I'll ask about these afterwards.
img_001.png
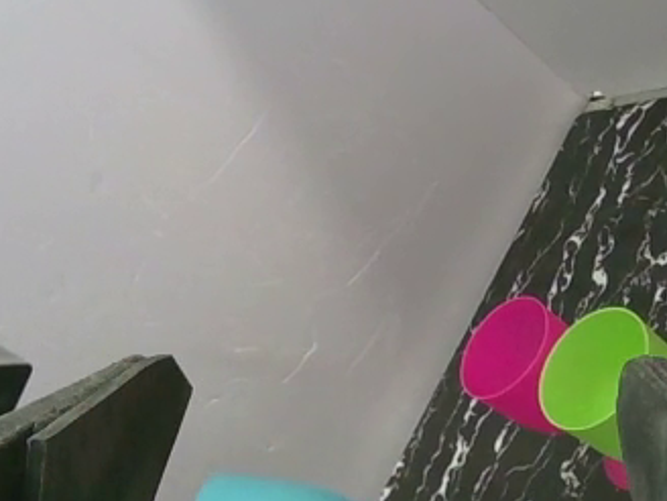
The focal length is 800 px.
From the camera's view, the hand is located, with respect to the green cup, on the left.
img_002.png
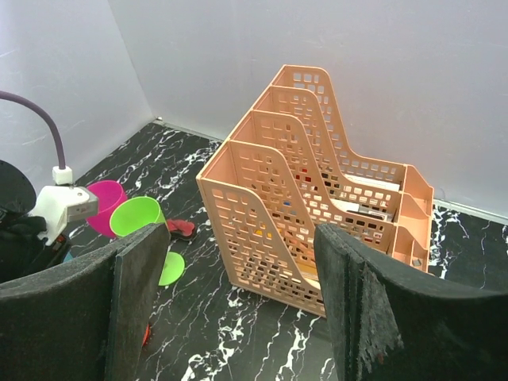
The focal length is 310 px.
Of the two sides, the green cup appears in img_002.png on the left.
